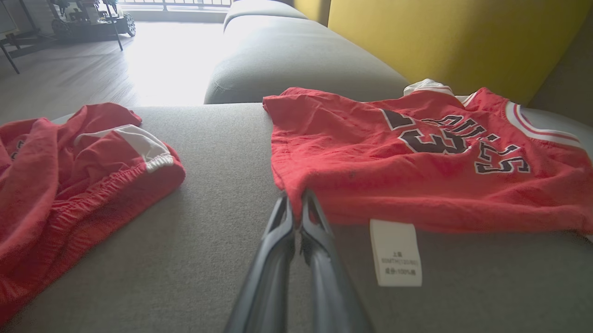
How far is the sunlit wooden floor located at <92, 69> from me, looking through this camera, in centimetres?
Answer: 146.8cm
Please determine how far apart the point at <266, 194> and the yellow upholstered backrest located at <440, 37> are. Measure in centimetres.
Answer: 63.9cm
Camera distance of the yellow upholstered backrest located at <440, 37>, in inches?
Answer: 22.3in
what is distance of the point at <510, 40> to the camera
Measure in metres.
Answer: 0.495m
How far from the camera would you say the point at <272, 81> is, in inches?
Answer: 21.6in
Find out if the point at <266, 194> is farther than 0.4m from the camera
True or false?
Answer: False
